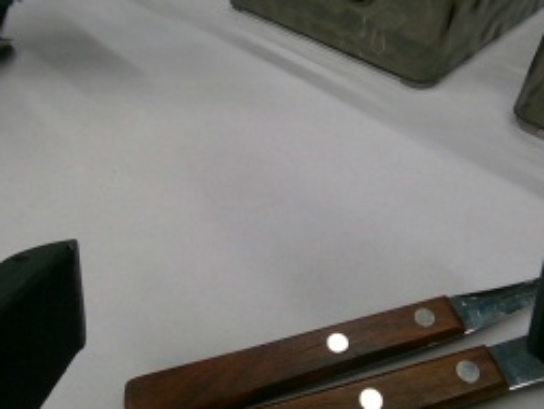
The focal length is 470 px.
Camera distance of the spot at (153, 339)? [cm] Approximately 15 centimeters
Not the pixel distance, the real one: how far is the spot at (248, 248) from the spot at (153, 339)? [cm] Approximately 5 centimeters
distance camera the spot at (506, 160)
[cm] Approximately 19 centimeters
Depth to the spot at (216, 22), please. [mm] Approximately 285 millimeters
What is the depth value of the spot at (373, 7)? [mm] Approximately 218 millimeters
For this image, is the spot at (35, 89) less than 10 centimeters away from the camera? No
